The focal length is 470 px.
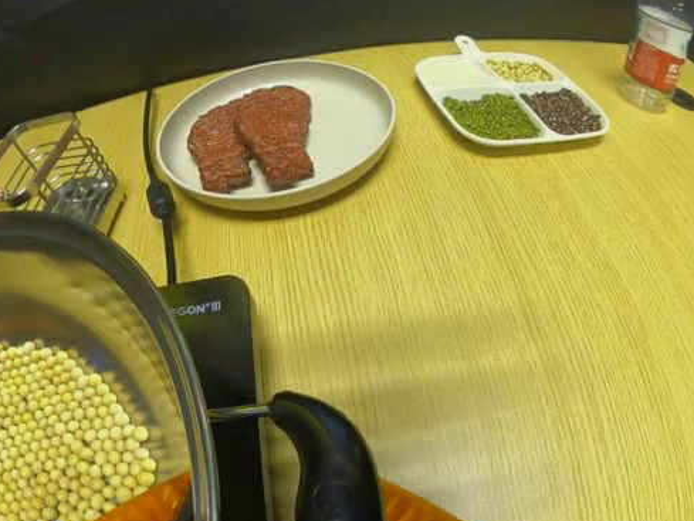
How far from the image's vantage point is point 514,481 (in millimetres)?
205

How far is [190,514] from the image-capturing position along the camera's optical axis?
3.75 inches

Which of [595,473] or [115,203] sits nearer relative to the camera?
[595,473]

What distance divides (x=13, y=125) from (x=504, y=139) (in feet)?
1.85

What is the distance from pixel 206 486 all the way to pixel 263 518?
0.226ft

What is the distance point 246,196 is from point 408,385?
178 millimetres

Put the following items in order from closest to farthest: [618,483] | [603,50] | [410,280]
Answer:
[618,483] → [410,280] → [603,50]

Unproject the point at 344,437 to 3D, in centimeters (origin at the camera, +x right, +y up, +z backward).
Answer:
(0.1, -5.7, -12.1)

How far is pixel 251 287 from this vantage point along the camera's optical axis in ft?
0.98

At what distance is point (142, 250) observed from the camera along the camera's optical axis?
31.9 centimetres

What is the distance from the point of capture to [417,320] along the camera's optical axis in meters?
0.27

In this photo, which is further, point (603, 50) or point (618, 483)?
point (603, 50)

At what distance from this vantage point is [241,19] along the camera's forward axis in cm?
42.7

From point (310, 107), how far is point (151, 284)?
320 mm

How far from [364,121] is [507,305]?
8.60 inches

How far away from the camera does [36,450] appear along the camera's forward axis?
0.495 ft

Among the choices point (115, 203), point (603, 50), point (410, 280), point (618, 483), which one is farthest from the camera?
point (603, 50)

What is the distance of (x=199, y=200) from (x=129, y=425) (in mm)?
233

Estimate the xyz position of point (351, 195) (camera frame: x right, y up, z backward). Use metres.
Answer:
(0.004, 0.056, -0.343)

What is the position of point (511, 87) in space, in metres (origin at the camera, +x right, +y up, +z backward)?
(0.166, 0.190, -0.396)

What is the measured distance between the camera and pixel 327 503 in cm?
10.1

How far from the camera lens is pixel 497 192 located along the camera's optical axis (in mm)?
332

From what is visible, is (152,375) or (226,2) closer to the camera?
(152,375)
